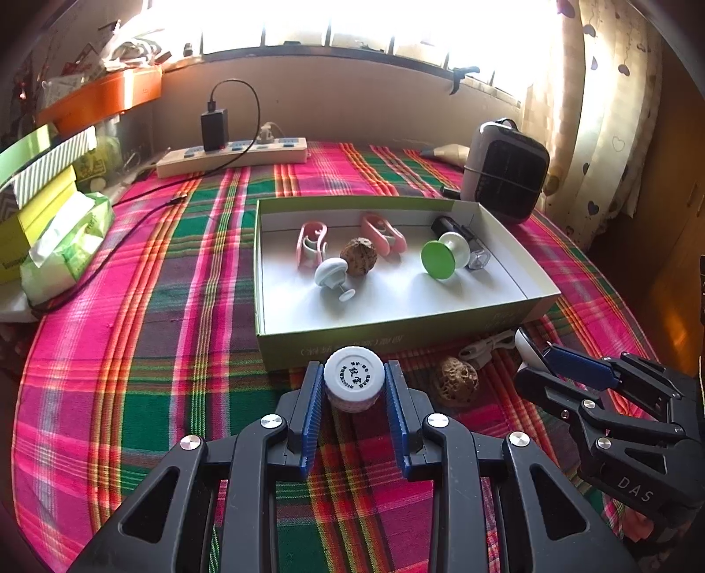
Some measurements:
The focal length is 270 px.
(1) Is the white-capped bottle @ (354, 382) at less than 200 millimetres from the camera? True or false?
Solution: True
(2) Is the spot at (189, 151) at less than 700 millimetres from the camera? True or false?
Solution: True
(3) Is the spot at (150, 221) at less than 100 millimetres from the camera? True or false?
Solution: False
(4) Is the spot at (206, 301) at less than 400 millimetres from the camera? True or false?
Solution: True
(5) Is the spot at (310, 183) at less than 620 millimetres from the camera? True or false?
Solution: True
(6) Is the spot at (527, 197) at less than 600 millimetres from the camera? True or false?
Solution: True
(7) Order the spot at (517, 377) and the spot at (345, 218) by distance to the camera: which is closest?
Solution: The spot at (517, 377)
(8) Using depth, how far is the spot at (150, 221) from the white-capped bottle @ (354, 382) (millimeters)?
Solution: Approximately 293 millimetres
